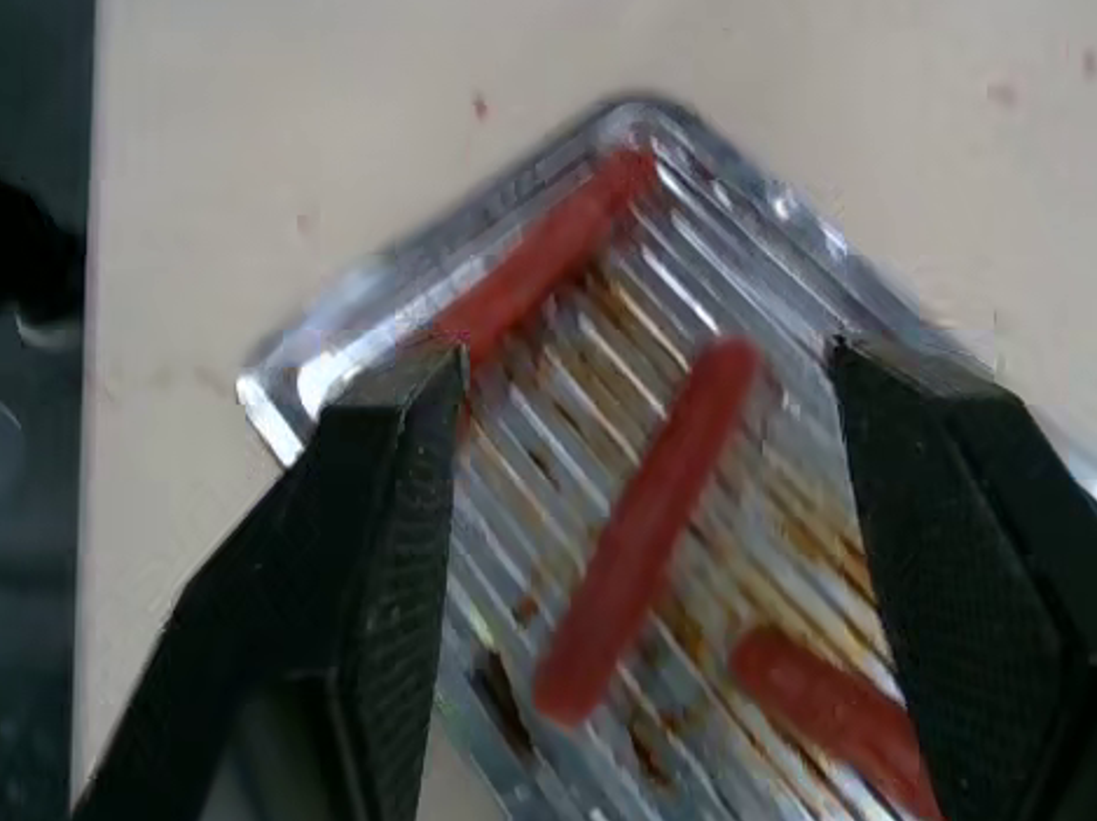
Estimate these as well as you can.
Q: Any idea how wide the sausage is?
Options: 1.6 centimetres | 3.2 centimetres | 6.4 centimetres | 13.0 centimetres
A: 1.6 centimetres
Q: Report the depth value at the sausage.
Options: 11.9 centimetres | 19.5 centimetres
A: 19.5 centimetres
